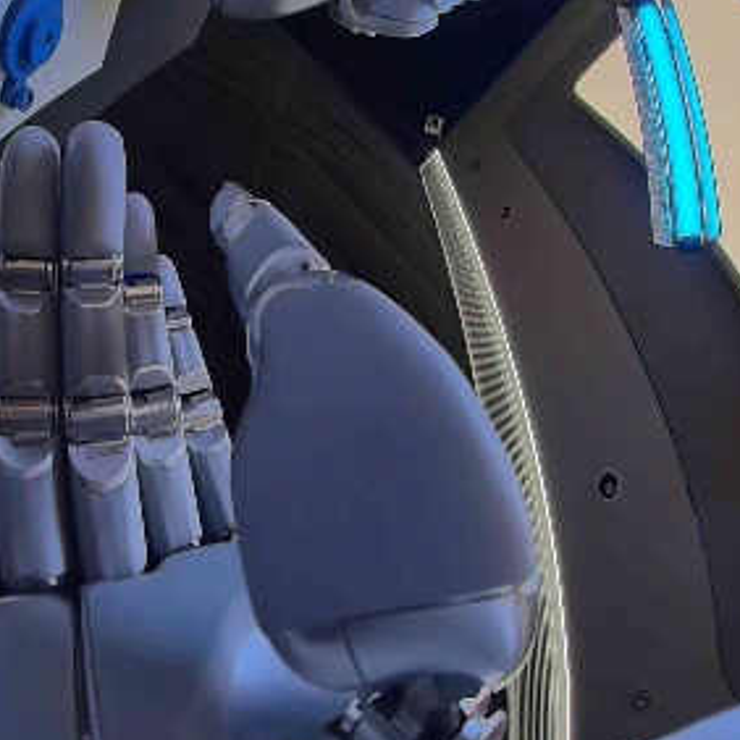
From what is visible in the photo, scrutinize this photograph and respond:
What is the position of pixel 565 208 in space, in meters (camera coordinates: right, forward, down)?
(1.072, 1.725, -0.637)

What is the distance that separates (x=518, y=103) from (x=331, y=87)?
4.454 ft

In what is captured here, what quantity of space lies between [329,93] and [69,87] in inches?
88.11

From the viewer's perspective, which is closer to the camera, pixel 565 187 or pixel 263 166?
pixel 263 166

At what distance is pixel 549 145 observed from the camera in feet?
6.322

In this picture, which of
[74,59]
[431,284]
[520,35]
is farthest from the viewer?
[520,35]

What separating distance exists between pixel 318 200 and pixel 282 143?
0.874 feet

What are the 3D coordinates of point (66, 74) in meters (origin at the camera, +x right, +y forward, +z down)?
(-0.260, 0.191, -0.220)

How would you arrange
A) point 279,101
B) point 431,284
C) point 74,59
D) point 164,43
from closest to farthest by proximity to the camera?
point 74,59 → point 164,43 → point 279,101 → point 431,284

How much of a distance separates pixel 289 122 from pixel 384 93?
148.6cm

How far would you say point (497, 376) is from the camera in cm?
167.0

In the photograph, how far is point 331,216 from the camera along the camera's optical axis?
1334 millimetres

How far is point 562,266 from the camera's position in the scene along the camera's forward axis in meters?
1.642

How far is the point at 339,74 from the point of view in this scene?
2408mm

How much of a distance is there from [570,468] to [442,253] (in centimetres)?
132.0

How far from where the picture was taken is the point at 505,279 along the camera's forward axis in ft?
6.151

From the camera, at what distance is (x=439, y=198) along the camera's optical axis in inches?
99.34

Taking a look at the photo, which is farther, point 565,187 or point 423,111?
point 423,111

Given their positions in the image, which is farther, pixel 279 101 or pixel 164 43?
pixel 279 101

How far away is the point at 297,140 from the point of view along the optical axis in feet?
4.663

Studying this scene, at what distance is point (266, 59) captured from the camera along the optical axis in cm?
160.6

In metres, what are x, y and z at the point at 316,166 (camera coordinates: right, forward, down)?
(-0.207, 1.434, -0.709)

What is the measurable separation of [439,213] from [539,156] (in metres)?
0.760
